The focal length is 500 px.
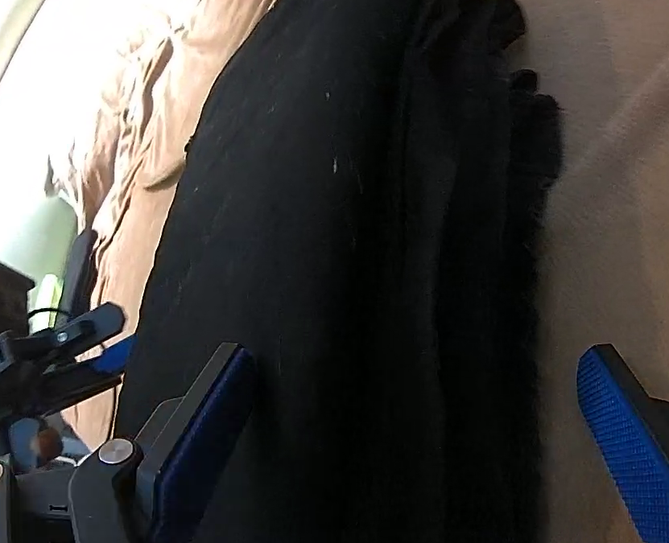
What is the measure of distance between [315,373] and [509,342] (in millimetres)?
61

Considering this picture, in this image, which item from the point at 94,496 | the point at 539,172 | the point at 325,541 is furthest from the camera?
the point at 539,172

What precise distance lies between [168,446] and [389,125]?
9.7cm

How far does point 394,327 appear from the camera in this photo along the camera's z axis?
0.382ft

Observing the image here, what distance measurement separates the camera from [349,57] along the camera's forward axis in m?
0.13

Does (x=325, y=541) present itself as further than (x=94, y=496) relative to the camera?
Yes

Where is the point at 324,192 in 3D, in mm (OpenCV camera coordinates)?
(-3, -19, 119)

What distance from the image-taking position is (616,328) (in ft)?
0.35

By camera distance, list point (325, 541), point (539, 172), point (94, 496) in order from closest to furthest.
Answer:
point (94, 496)
point (325, 541)
point (539, 172)

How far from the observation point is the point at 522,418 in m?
0.13

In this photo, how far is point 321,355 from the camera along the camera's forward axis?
107 mm

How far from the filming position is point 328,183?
0.12 metres

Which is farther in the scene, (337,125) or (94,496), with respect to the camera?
(337,125)

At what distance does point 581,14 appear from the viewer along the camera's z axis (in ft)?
0.44

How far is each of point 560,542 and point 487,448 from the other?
3.4 centimetres

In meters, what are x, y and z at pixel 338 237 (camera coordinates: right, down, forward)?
(0.001, -0.008, 0.115)

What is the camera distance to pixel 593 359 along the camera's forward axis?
0.315ft

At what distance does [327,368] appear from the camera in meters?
0.11

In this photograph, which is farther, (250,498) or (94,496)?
(250,498)

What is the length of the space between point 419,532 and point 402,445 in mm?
21

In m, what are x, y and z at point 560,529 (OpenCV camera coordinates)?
(0.054, 0.069, 0.106)
